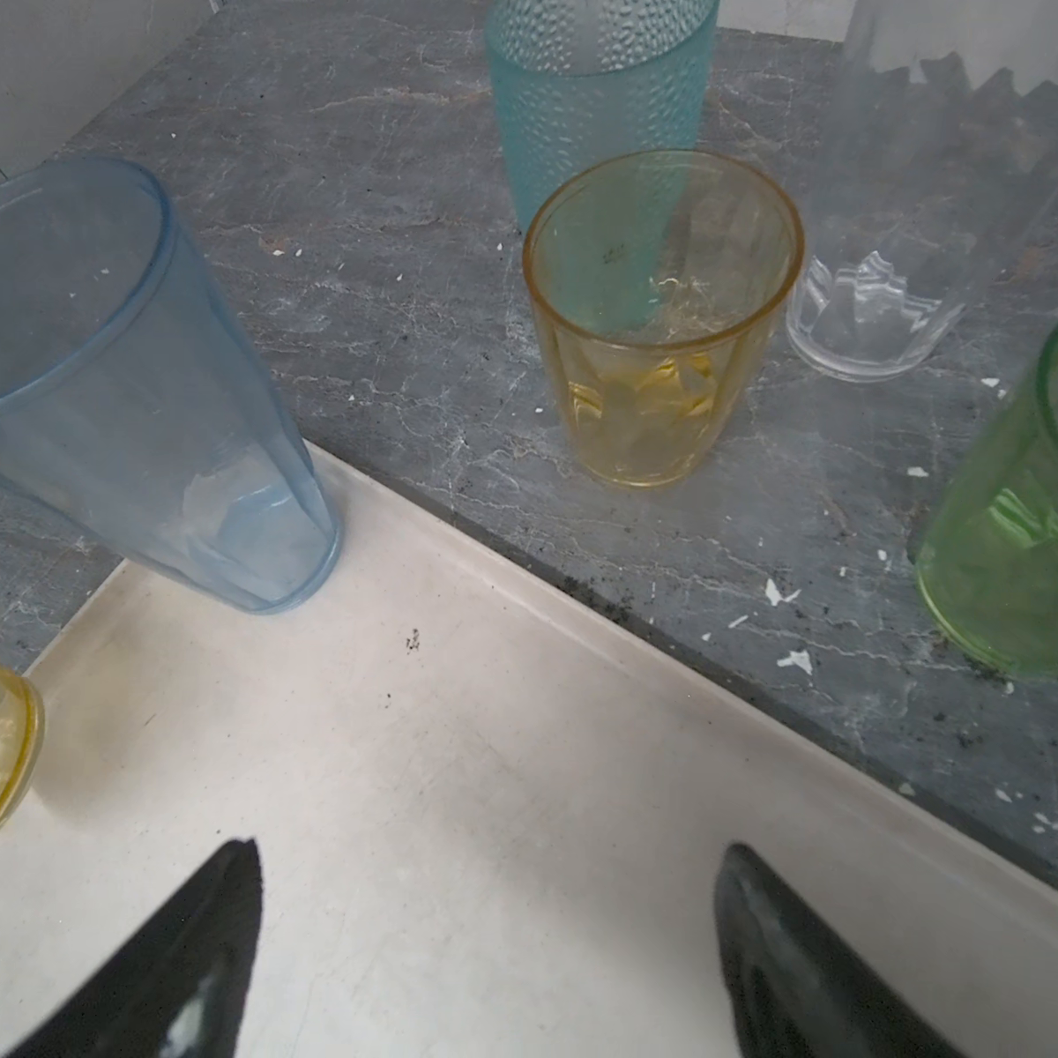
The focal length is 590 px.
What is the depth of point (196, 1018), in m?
0.074
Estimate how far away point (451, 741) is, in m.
0.214
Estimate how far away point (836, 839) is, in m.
0.179
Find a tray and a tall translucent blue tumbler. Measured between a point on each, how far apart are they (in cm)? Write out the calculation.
Tray: pixel (496, 784), depth ≈ 20.6 cm
Tall translucent blue tumbler: pixel (631, 90), depth ≈ 18.8 cm
Gap across the image ≈ 21.8 cm
Depth gap = 20.6 - 18.8 = 1.8 cm
Straight-line distance = sqrt(gap across the image^2 + depth gap^2) = sqrt(21.8^2 + 1.8^2) = 21.9 cm
